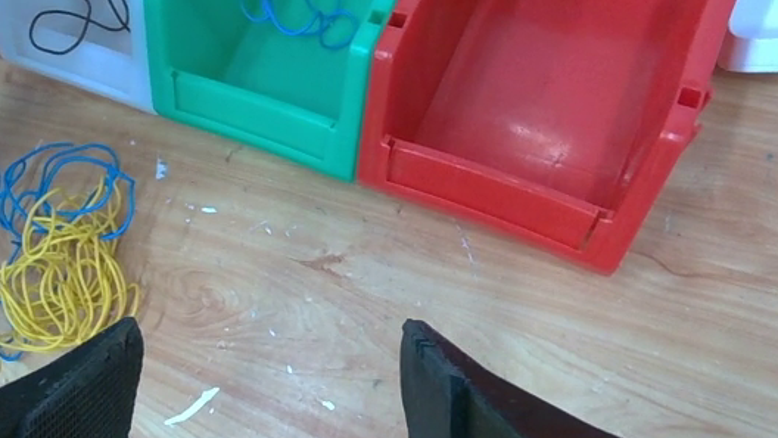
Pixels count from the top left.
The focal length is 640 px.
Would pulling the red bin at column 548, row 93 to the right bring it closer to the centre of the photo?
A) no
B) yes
A) no
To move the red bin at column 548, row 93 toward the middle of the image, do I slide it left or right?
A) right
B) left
B) left
